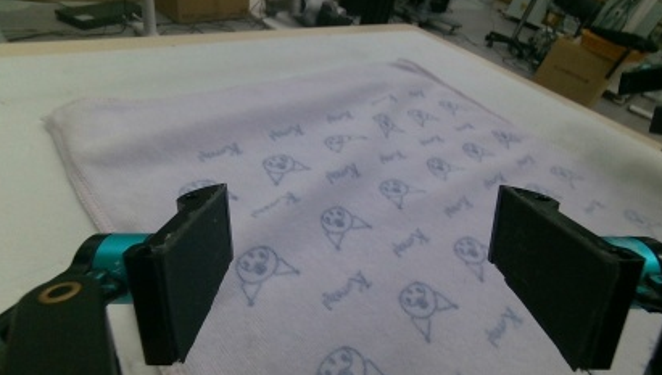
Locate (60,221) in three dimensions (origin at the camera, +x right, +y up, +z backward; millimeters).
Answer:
(-126, -16, -160)

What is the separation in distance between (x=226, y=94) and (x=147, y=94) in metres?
0.06

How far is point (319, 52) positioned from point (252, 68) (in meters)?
0.10

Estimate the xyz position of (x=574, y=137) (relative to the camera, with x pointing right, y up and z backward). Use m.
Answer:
(0.261, 0.054, -0.375)

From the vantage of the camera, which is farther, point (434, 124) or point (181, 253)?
point (434, 124)

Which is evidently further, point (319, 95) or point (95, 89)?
point (319, 95)

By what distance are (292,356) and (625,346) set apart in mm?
172

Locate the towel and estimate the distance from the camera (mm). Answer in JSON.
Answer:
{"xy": [348, 171], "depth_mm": 239}

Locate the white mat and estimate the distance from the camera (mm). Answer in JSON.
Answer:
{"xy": [145, 153], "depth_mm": 208}

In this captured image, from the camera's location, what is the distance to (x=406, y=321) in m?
0.16

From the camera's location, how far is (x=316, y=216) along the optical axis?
0.658 feet

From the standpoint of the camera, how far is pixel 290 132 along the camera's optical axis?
0.26 meters

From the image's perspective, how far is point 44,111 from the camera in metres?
0.22

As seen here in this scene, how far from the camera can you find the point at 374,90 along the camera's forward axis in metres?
0.35

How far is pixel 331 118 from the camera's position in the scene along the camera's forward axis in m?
0.29

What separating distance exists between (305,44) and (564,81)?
8.569 ft

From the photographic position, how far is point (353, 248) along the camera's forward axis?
0.19 m

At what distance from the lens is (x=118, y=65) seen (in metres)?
0.28

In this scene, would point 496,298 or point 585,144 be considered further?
point 585,144
